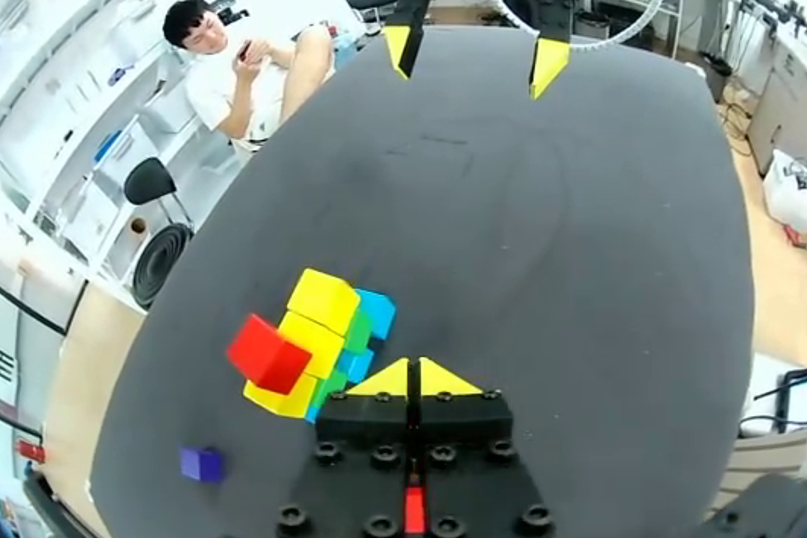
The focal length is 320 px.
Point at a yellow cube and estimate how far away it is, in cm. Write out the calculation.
Location: (322, 298)
Edges: (297, 285), (353, 313)
Size in the image = √((353 − 297)² + (313 − 285)²) = 63 px
True size ≈ 4.0 cm
Distance = focal length × true size ÷ size in the image = 320 × 4.0 ÷ 63 = 20.3 cm
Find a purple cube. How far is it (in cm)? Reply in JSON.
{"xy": [201, 462], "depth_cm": 19.4}
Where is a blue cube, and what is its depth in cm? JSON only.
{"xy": [376, 306], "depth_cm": 24.5}
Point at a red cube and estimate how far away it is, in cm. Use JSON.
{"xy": [265, 356], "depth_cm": 14.2}
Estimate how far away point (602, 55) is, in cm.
40.7
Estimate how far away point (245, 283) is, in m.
0.327
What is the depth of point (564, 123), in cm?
33.9
